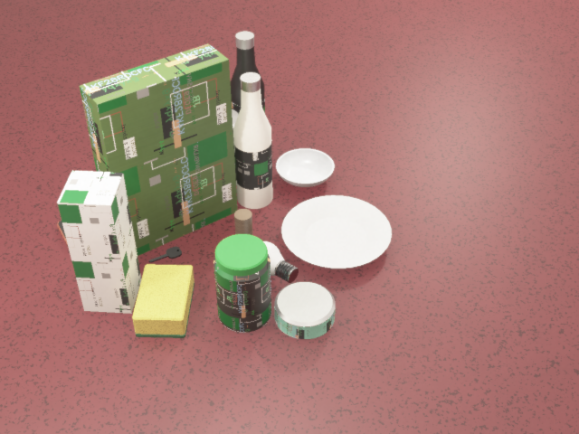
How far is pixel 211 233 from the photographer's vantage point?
1257 mm

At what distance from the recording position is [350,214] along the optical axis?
4.200ft

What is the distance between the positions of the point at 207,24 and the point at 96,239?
90.1 centimetres

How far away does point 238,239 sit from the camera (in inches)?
41.71

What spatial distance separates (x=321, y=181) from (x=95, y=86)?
0.43 m

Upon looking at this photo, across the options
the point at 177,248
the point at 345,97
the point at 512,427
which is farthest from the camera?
the point at 345,97

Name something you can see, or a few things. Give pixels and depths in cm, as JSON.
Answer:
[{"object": "sponge", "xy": [164, 301], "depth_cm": 109.1}, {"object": "plate", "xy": [336, 231], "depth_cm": 125.4}]

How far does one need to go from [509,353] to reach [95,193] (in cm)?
59.2

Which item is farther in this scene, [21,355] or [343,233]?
[343,233]

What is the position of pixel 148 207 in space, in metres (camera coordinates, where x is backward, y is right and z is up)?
(-1.175, -0.210, 0.014)

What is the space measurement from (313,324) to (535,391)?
11.86 inches

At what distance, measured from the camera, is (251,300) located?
1.05 meters

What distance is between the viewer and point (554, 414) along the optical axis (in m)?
1.00

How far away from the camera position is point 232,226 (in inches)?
50.00

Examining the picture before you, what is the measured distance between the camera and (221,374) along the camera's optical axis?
104.4cm

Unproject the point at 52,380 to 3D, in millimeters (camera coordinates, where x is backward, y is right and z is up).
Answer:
(-1037, -313, -215)

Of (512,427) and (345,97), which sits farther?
(345,97)

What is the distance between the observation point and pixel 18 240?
4.082 feet
